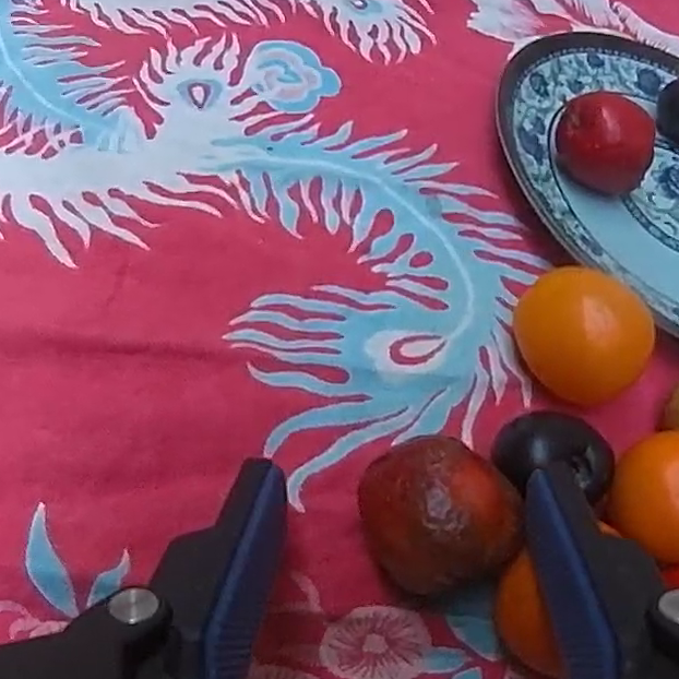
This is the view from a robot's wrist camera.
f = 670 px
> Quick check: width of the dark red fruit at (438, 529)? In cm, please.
Around 3.0 cm, I'd say.
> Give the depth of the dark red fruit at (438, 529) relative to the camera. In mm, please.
Its depth is about 114 mm.
